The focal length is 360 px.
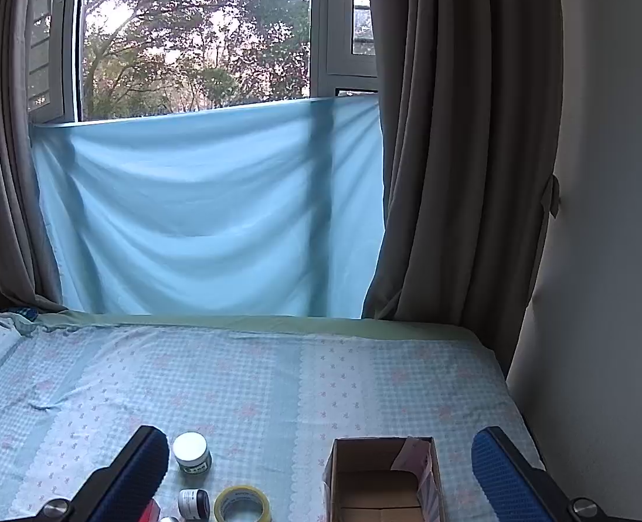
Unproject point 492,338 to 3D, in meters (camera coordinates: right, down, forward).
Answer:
(0.534, 0.220, 1.010)

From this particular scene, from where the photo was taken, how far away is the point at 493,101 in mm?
789

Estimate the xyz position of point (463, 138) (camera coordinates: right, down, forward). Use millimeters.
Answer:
(350, -318, 821)

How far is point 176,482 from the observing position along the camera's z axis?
537 mm

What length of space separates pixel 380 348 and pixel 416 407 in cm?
21.0

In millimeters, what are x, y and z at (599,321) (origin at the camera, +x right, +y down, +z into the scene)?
(630, 101, 630)

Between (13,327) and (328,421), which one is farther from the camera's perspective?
(13,327)

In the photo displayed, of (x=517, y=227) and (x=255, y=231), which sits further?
(x=255, y=231)

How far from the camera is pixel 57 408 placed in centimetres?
66.3

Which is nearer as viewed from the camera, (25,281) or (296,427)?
(296,427)

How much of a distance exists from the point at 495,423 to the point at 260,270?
2.849 ft

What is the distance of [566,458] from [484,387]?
0.305 m

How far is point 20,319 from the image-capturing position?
3.045 ft

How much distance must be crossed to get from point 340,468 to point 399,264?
0.577m

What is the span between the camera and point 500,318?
984 millimetres

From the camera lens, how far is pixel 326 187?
110.1 cm

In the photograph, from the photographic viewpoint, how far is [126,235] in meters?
1.171

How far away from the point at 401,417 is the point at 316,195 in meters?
0.701

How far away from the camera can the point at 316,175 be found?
1088mm

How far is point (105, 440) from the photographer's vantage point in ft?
1.983

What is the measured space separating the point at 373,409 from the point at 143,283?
97.1 cm
